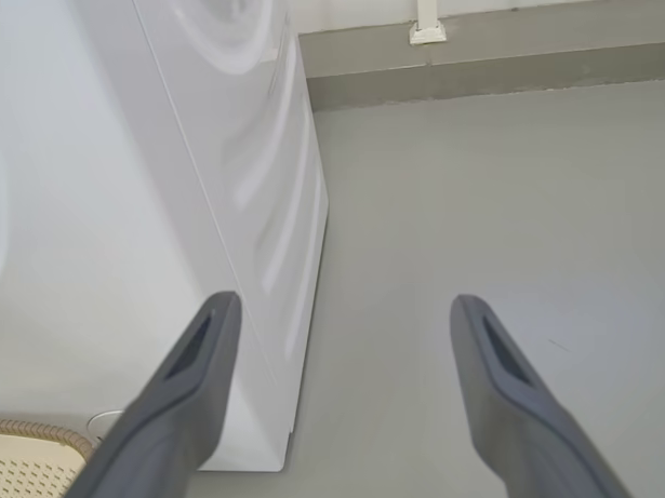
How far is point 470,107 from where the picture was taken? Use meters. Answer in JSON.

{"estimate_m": 0.790}

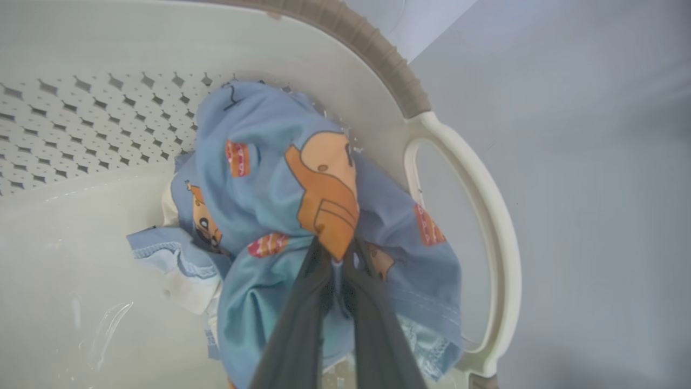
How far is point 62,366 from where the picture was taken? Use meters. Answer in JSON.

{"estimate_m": 0.175}

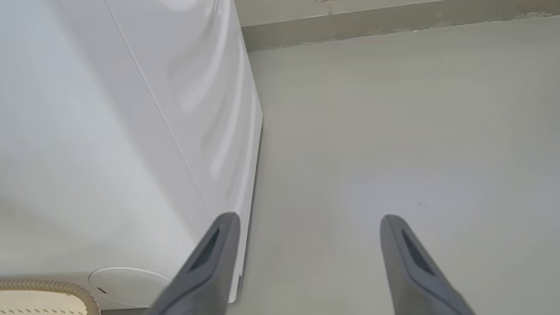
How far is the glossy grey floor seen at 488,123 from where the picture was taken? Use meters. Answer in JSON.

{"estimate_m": 0.536}

